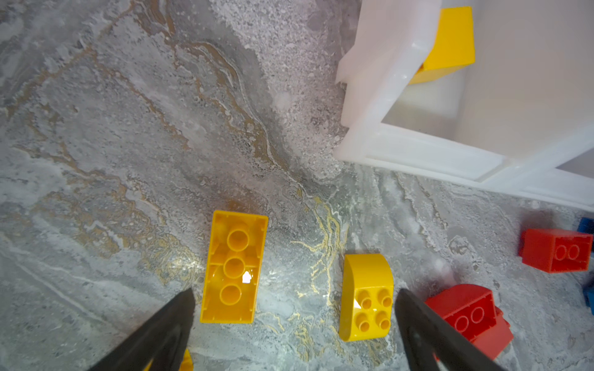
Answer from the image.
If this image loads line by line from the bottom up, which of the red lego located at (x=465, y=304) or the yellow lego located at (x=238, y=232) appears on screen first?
the red lego

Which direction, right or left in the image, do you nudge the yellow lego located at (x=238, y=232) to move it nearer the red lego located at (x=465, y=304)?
right

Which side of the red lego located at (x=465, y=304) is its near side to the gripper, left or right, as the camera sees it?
left

